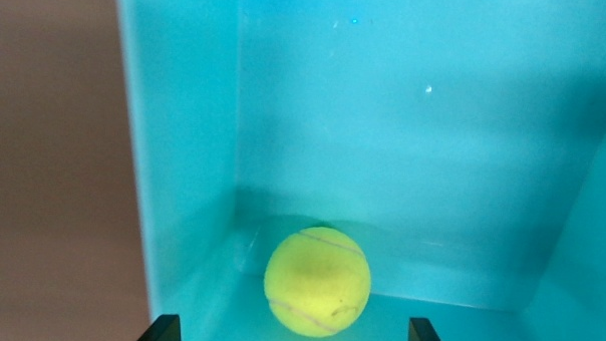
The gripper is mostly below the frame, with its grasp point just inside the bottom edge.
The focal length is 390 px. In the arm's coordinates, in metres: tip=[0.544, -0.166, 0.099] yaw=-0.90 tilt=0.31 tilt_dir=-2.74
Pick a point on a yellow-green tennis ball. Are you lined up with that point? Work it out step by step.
Yellow-green tennis ball: at (317, 273)
Going straight down, the gripper lands at: (310, 257)
Offset right in the image ≈ 0.004 m
Offset up in the image ≈ -0.006 m
Image right, in the arm's axes = (cos(yaw), sin(yaw)) = (cos(-0.90), sin(-0.90)) = (0.622, -0.783)
Image up, in the arm's axes = (-sin(yaw), cos(yaw)) = (0.783, 0.622)
Move = offset right · image right + offset up · image up = 0.004 · (0.622, -0.783) + (-0.006) · (0.783, 0.622) = (-0.002, -0.007) m
Goal = tip + move = (0.544, -0.166) + (-0.002, -0.007) = (0.542, -0.173) m
Distance to move = √((-0.002)² + (-0.007)²) = 0.007 m
Lined up (within 0.02 m)? 0.007 < 0.02, so yes
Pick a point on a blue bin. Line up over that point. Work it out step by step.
Blue bin: at (433, 100)
Going straight down, the gripper lands at: (310, 257)
Offset right in the image ≈ 0.068 m
Offset up in the image ≈ 0.075 m
Image right, in the arm's axes = (cos(yaw), sin(yaw)) = (cos(-0.90), sin(-0.90)) = (0.622, -0.783)
Image up, in the arm's axes = (-sin(yaw), cos(yaw)) = (0.783, 0.622)
Move = offset right · image right + offset up · image up = 0.068 · (0.622, -0.783) + 0.075 · (0.783, 0.622) = (0.101, -0.007) m
Goal = tip + move = (0.544, -0.166) + (0.101, -0.007) = (0.645, -0.173) m
Distance to move = √(0.101² + (-0.007)²) = 0.101 m
Lined up before the move (within 0.02 m)? 0.101 ≥ 0.02, so no
